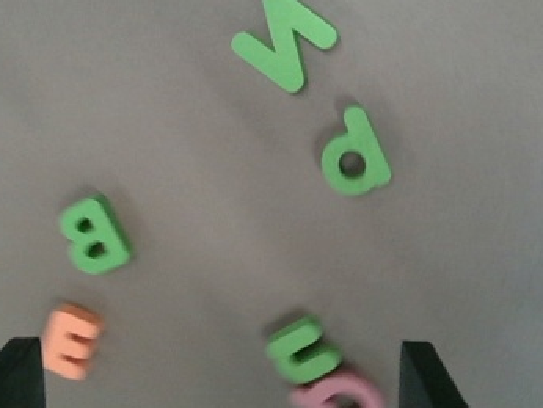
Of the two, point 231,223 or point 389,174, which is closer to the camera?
point 389,174

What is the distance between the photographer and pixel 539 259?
9.64 inches

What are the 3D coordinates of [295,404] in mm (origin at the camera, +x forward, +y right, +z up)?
(280, 11, -88)

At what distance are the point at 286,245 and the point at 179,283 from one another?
5.1 centimetres

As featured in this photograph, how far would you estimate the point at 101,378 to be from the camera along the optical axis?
0.955ft

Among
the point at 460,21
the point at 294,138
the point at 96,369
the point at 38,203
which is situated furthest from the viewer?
the point at 96,369

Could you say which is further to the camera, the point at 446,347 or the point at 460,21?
the point at 446,347

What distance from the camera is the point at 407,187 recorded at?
243mm

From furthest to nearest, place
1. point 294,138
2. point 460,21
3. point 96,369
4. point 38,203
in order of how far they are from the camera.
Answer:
point 96,369 → point 38,203 → point 294,138 → point 460,21

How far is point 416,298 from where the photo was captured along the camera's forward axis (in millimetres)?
257

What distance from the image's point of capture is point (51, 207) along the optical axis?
26.7 cm

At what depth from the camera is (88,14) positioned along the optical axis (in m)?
0.238

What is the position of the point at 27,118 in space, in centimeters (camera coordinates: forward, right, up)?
(25.5, -10.4, 3.7)

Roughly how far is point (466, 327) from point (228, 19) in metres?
0.159

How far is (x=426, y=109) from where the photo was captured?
23.2cm

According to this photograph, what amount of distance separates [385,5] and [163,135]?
102 millimetres

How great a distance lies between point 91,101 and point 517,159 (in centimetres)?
17.2

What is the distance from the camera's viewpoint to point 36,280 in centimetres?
27.9

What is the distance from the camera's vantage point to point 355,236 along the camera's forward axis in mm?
252

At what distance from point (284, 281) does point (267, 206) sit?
0.034m

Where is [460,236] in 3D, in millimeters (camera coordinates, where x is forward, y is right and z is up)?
(246, 75, -12)

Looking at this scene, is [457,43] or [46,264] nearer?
[457,43]

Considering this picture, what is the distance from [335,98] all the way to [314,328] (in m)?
0.097
